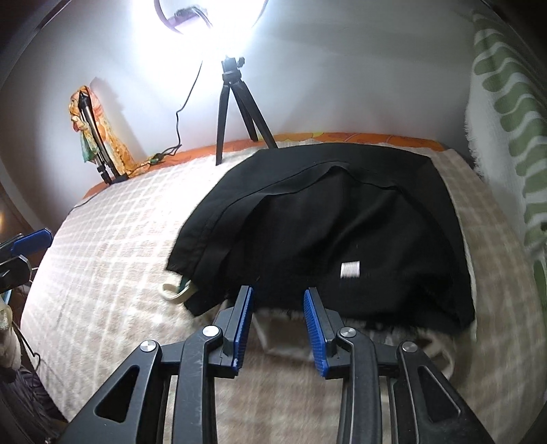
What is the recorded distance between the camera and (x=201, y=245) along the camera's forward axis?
5.55 inches

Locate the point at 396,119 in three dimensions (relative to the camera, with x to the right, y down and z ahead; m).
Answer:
(0.276, -0.262, 0.360)

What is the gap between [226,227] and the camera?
0.15m

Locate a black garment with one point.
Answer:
[342, 225]

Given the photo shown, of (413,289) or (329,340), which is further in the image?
(413,289)

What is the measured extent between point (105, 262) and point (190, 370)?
0.33m

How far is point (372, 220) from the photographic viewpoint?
0.473ft

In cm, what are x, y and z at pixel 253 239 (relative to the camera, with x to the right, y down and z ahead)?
(-1.4, 0.3, 14.9)

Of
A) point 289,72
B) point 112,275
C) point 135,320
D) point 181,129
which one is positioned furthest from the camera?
point 181,129

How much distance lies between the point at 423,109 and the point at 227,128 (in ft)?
1.51

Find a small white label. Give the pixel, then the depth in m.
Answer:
[350,270], 0.130 m

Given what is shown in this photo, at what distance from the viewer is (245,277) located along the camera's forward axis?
0.14 m

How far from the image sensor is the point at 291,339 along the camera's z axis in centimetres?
14.8

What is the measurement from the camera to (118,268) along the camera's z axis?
24.9cm

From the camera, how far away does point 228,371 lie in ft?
0.21

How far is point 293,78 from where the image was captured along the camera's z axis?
33.3cm

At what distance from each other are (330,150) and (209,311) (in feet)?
0.69

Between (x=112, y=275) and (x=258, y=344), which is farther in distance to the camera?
(x=112, y=275)

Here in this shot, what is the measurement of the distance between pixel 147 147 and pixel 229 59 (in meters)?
0.37
